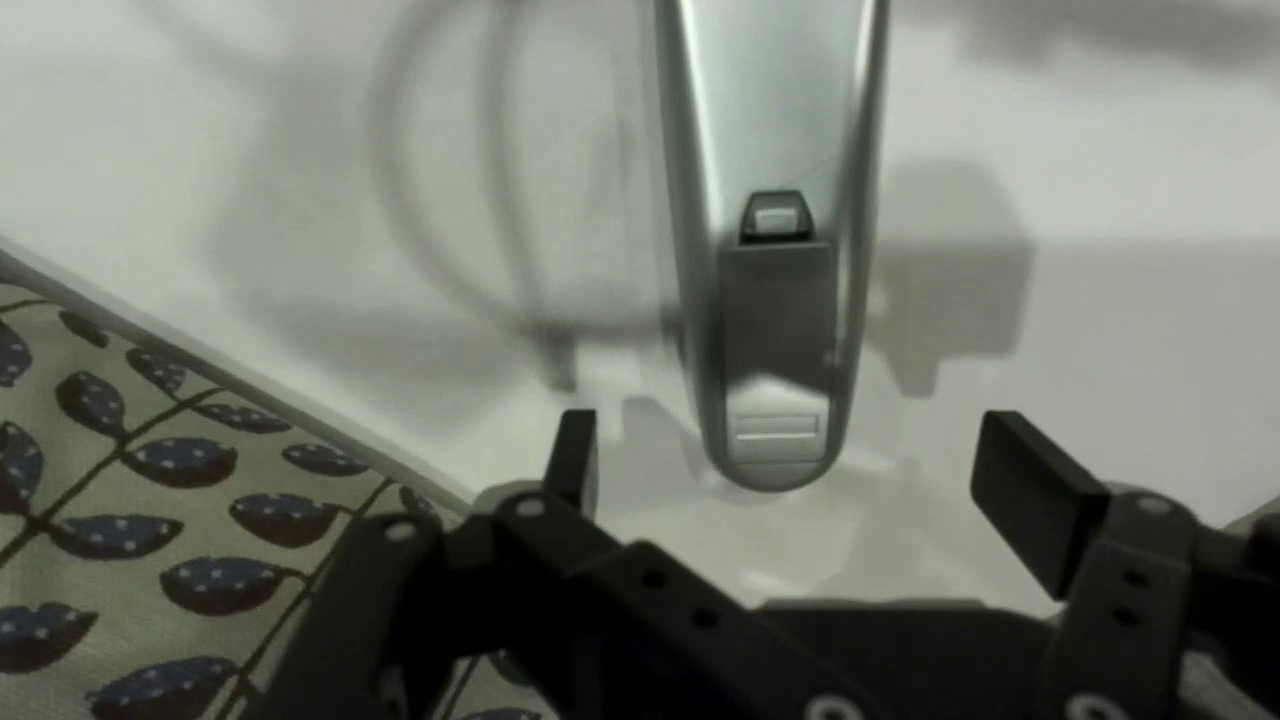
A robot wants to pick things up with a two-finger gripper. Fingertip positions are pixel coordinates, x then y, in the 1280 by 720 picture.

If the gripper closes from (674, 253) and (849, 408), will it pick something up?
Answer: No

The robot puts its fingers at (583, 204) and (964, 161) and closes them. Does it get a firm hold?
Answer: No

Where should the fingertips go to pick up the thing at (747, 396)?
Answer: [[636, 328], [903, 318]]

